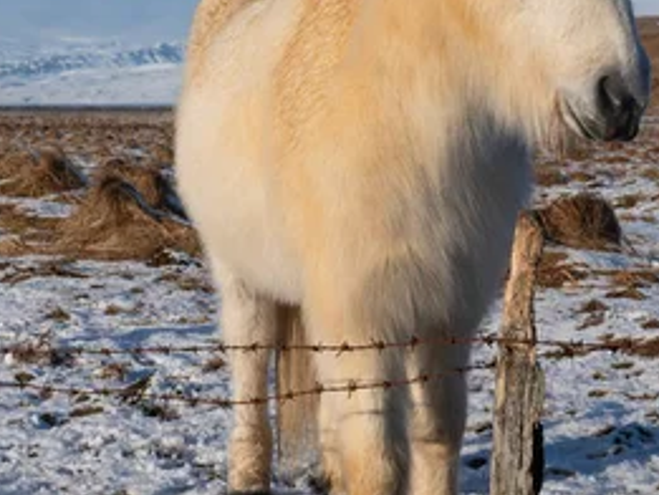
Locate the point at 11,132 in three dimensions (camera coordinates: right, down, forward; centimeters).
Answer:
(-1228, -446, 3728)

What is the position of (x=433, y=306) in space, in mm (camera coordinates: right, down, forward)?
(367, 207, 3450)

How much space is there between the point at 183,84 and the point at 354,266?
2661 mm

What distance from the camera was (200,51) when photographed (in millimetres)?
5413

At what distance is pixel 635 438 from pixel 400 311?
2.64m

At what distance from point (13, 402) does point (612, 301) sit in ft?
16.5

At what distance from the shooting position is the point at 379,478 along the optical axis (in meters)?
3.48

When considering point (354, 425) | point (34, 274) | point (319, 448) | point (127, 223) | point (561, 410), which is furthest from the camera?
point (127, 223)

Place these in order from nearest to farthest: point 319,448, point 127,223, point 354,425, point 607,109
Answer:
1. point 607,109
2. point 354,425
3. point 319,448
4. point 127,223

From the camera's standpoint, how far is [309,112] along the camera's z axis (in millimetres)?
3517

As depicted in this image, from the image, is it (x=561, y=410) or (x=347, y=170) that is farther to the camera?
(x=561, y=410)

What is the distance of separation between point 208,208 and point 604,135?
221 centimetres

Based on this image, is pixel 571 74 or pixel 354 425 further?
pixel 354 425

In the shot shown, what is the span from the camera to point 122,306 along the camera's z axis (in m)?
8.39

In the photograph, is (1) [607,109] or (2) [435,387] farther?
(2) [435,387]

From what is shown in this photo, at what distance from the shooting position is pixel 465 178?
11.0 feet

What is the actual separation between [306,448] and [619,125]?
264 cm

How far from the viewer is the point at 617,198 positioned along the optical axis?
1549cm

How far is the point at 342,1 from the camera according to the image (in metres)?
3.66

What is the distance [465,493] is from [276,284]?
1.56 m

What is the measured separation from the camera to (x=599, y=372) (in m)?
6.59

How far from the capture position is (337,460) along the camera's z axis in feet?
13.8

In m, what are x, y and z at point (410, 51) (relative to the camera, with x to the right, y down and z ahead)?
(0.28, -0.67, 3.29)
